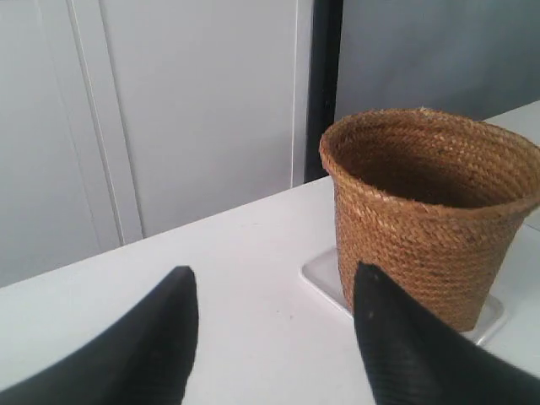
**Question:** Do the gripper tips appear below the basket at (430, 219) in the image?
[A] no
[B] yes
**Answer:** B

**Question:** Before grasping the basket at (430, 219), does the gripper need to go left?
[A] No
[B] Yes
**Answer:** A

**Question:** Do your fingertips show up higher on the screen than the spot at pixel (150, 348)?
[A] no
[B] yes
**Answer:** B

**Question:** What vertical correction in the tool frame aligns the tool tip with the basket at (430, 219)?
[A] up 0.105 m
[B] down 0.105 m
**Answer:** B

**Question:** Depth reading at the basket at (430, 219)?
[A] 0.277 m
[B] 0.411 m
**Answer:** B

